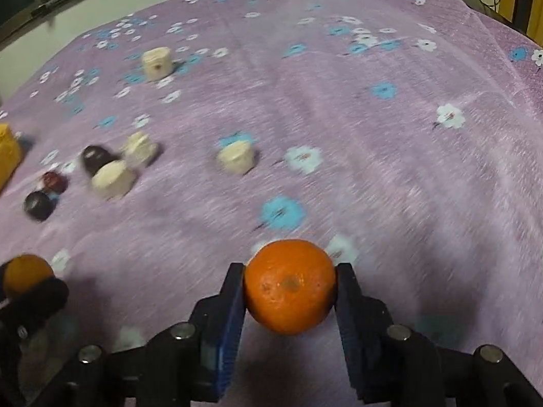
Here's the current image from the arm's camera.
Pick the nearer of the purple flowered cloth and the orange fruit at x=290, y=280.
orange fruit
What's the straight distance from the purple flowered cloth at x=486, y=192 over to the orange fruit at x=290, y=280? Report lengths in cm. Just the number.
11.9
Check whether the orange fruit at x=290, y=280 measures more than 2 centimeters from side to side.
Yes.
